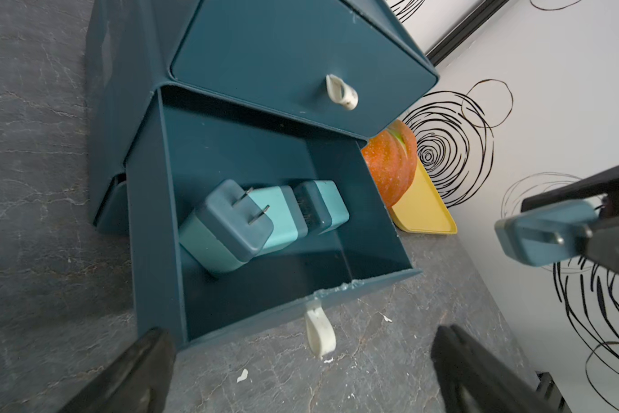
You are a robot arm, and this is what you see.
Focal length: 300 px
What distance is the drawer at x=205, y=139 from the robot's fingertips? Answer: About 17.9 centimeters from the drawer at x=205, y=139.
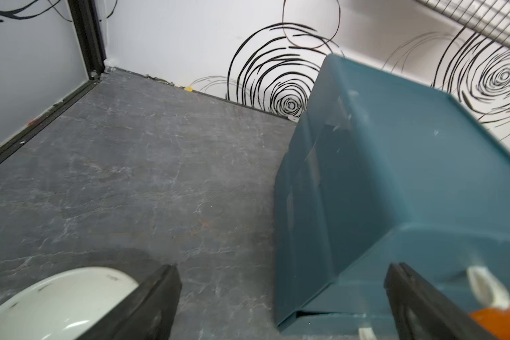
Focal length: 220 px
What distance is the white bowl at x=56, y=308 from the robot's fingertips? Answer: About 21.8 centimeters from the white bowl at x=56, y=308.
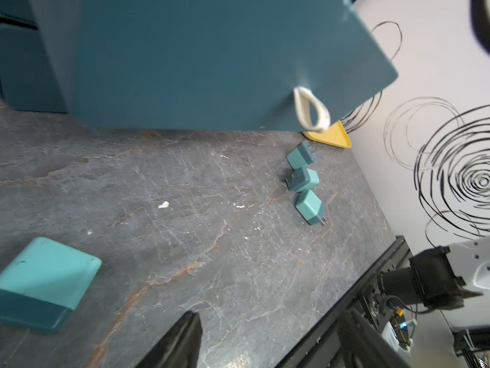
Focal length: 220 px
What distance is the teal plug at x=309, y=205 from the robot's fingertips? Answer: About 27.9 centimeters from the teal plug at x=309, y=205.
